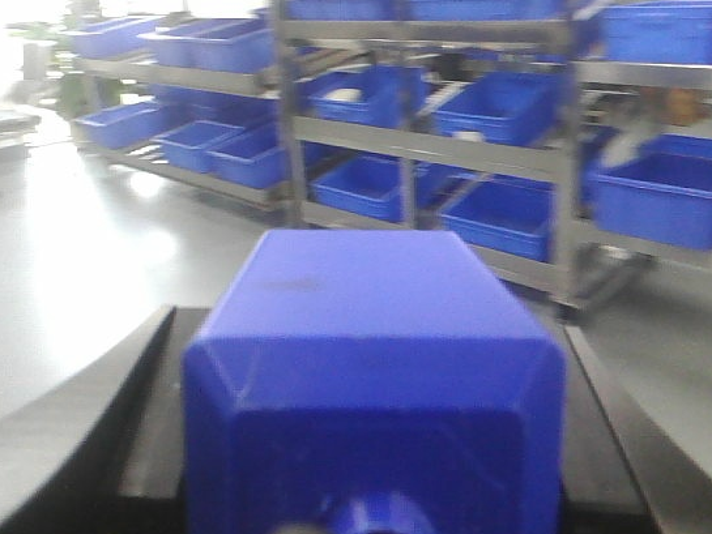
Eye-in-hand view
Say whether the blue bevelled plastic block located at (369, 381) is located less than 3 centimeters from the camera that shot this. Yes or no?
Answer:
No
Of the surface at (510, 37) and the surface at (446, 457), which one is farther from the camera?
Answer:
The surface at (510, 37) is the farther one.
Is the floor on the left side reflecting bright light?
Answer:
Yes, it is
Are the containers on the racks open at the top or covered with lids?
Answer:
Open at the top
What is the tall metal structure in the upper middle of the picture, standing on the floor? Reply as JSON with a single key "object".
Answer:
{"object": "shelving rack"}
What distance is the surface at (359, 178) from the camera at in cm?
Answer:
Maybe 296.7 centimeters.
